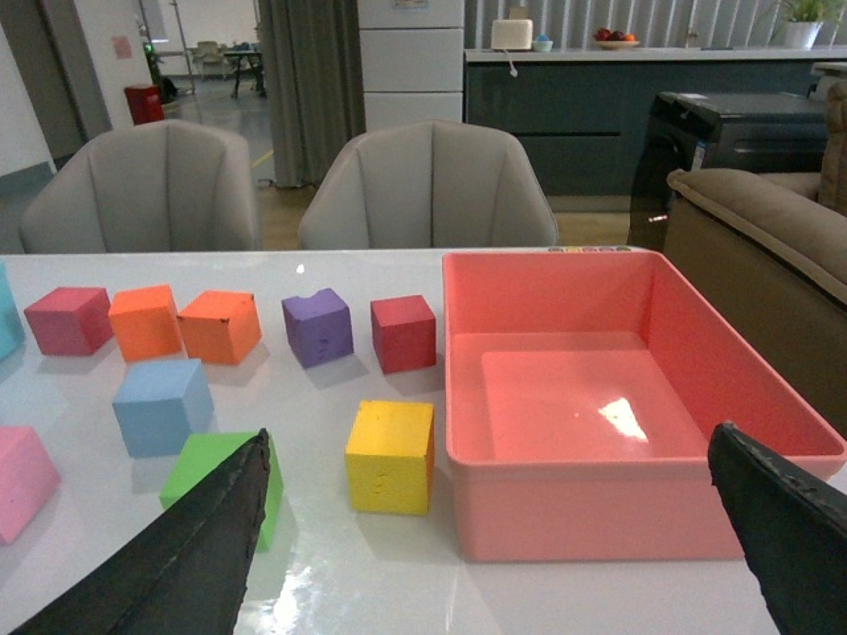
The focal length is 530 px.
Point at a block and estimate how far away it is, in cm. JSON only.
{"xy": [389, 455], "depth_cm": 37.8}
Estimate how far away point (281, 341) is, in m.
0.636
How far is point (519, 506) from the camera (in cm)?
33.3
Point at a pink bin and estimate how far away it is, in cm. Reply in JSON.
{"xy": [596, 371], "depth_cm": 56.6}
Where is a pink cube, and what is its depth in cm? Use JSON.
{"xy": [69, 320], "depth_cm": 58.8}
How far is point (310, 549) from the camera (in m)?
0.385
